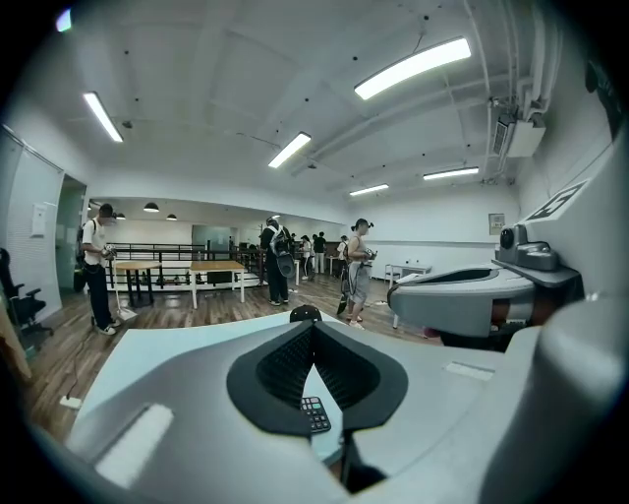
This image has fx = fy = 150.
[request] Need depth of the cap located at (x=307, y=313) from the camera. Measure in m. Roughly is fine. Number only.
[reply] 0.7
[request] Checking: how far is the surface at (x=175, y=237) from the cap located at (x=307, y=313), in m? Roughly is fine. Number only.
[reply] 7.4
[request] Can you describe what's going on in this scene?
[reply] This is a wide fisheye view of a bright indoor room with a wood-look floor, white walls and long ceiling lights. A grey and black gripper fills the foreground, with another piece of grey robotic equipment on the right. Several people are standing around the room, near some tables and a dark railing.
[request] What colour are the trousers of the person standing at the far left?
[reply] Black
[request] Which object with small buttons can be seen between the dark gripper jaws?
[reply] A dark calculator or remote-like keypad
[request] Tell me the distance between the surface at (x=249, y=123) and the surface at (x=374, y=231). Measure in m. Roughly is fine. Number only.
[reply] 5.1
